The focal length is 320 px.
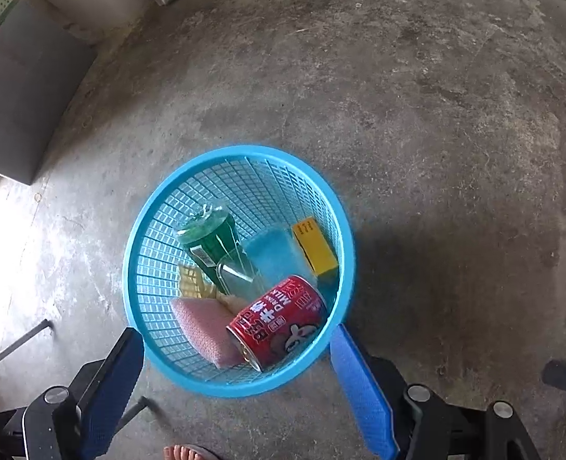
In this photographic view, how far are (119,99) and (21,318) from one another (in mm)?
732

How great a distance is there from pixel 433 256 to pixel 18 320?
42.62 inches

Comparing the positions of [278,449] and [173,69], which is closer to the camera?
[278,449]

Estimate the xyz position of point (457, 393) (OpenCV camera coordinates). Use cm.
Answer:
(26.5, 22.8, 37.4)

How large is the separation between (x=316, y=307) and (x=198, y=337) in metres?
0.12

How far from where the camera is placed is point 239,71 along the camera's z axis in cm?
65.5

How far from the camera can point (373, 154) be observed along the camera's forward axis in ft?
1.68

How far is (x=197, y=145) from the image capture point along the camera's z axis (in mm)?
629

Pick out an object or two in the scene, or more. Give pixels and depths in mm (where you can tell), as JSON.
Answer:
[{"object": "blue mesh basket", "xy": [155, 240]}, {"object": "green bottle", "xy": [210, 240], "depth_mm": 330}, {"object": "pink sponge", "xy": [202, 331], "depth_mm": 304}, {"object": "red milk can", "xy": [277, 321], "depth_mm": 287}, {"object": "yellow box", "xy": [315, 246], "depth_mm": 370}]

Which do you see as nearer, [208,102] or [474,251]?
[474,251]

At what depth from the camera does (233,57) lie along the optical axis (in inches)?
26.60

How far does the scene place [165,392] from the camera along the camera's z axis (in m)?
0.51

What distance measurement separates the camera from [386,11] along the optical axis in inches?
23.20

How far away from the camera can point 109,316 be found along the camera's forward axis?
58.7 centimetres

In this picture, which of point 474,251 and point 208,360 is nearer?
point 208,360

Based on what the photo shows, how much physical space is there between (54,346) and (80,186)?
436 mm

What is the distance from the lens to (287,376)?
0.826ft

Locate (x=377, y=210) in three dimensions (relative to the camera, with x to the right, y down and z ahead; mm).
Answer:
(148, -31, 486)
